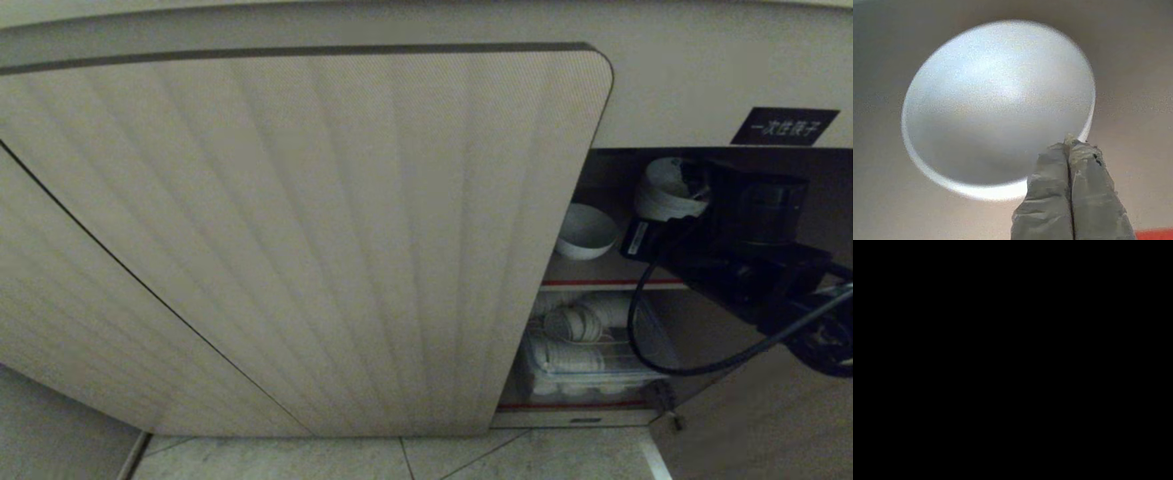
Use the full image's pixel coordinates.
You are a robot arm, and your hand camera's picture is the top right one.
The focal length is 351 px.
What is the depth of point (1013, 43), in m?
0.245
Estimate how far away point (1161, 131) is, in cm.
25.4
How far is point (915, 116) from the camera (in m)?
0.227
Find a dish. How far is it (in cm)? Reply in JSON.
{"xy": [999, 105], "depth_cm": 26.3}
